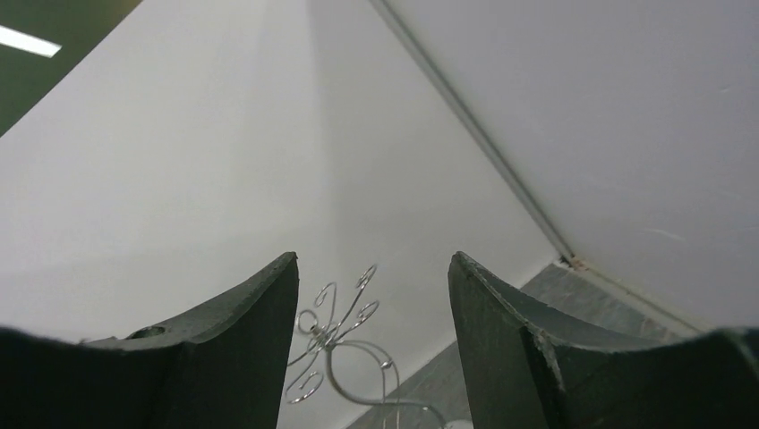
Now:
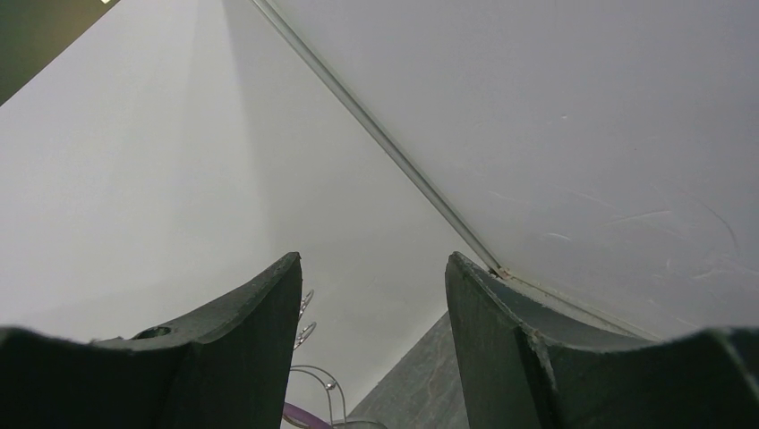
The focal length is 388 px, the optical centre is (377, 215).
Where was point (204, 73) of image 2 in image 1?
[277, 27]
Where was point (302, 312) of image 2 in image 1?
[358, 281]
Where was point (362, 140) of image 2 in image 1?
[437, 107]
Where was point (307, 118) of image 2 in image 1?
[379, 79]
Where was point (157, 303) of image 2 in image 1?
[220, 258]
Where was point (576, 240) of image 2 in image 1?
[691, 242]
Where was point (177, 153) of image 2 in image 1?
[246, 110]
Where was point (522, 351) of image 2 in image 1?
on the gripper
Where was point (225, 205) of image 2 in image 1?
[289, 166]
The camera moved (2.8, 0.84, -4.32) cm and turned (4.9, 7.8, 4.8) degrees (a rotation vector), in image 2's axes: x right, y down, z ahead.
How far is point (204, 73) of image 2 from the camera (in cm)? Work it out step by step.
In image 1: (277, 27)
Lens distortion: small
Without the rotation = (277, 27) rotated by (-4.9, -7.8, -4.8) degrees = (209, 70)
Disparity in x = 209 - 204 = 5 px, too small to triangulate
Depth ≈ 77.4 cm
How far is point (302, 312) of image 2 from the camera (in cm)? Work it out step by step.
In image 1: (358, 281)
Lens distortion: small
Without the rotation = (358, 281) rotated by (-4.9, -7.8, -4.8) degrees = (311, 321)
Disparity in x = 311 - 302 = 9 px, too small to triangulate
Depth ≈ 87.7 cm
